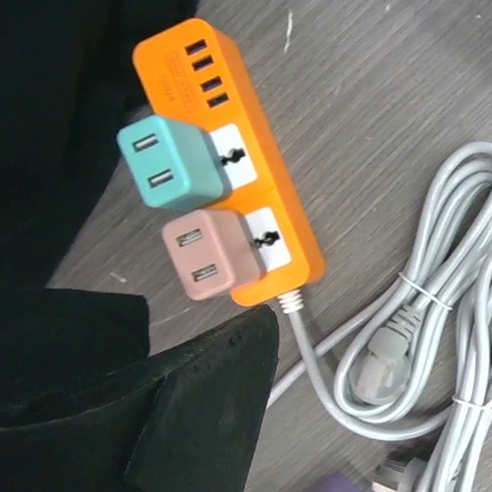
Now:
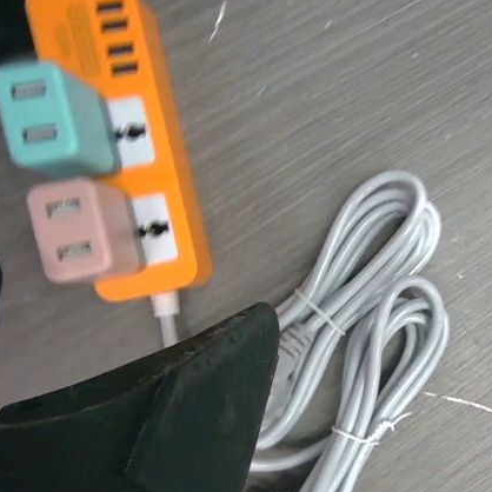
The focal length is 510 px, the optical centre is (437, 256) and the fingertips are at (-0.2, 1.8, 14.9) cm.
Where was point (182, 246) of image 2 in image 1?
[292, 250]
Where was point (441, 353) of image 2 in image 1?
out of view
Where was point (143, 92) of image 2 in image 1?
[235, 117]
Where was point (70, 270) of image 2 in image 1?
[204, 288]
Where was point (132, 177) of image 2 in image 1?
[240, 196]
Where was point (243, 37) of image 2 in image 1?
[313, 41]
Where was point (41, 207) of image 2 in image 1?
[173, 240]
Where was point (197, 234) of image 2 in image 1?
[304, 236]
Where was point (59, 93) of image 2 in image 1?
[167, 138]
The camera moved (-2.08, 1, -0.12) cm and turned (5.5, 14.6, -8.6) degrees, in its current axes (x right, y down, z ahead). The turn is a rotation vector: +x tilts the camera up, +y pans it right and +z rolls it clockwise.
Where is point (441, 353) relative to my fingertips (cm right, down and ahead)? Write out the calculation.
Same point in image 1: out of view, so can't triangulate
Depth by eye ≈ 29.1 cm
Right of the camera = (x - centre x) × depth / focal length = (441 - 437) × 29.1 / 510 = 0.2 cm
Down from the camera = (y - centre y) × depth / focal length = (353 - 256) × 29.1 / 510 = 5.5 cm
From the fingertips = (right, down, depth) - fingertips = (0.2, 5.5, 29.1) - (-0.2, 1.8, 14.9) = (0.4, 3.7, 14.2) cm
Between the fingers? no
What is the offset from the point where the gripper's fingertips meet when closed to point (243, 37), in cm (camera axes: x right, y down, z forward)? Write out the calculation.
Same point in image 1: (313, 41)
Lens distortion: small
Corrected for the turn = (313, 41) rotated by (-5.5, -14.6, 8.6) degrees = (205, 53)
Parallax in x = 205 - 243 = -38 px
Pixels from centre = 205 - 437 = -232 px
Depth = (focal length × move right - pixels from centre × move ahead) / parallax = (510 × (-2.08) - (-232) × (-0.12)) / (-38) = (-1060.8 - 27.84) / (-38) = -1088.64 / (-38) = 28.6 cm
Right of the camera ≈ -11.0 cm
Down from the camera ≈ -12.5 cm
From the fingertips = (right, down, depth) - fingertips = (-11.0, -12.5, 28.6) - (-0.2, 1.8, 14.9) = (-10.8, -14.3, 13.7) cm
Between the fingers? no
